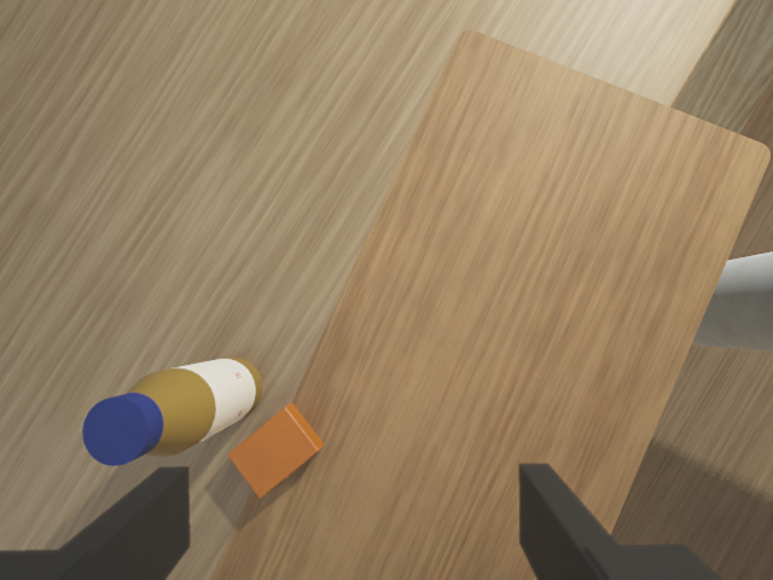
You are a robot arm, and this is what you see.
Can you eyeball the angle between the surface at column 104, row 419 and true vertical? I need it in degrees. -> 90
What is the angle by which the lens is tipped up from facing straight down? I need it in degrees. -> 5
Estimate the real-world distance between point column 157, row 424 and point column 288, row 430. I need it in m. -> 0.11
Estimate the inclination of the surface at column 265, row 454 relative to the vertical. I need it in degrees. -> 90
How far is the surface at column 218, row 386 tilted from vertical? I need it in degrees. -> 0
